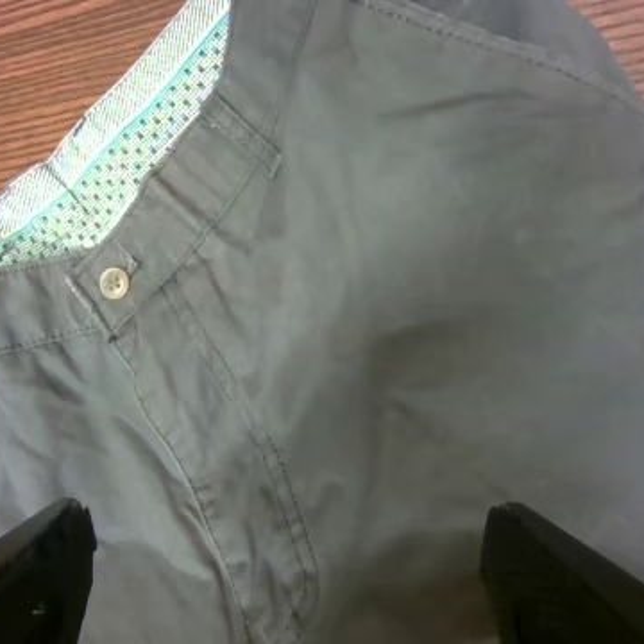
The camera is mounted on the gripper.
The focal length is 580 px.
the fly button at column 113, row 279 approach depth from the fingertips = 18.5cm
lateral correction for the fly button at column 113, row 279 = Left
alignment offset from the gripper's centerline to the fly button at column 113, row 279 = Left 8.3cm; down 2.6cm
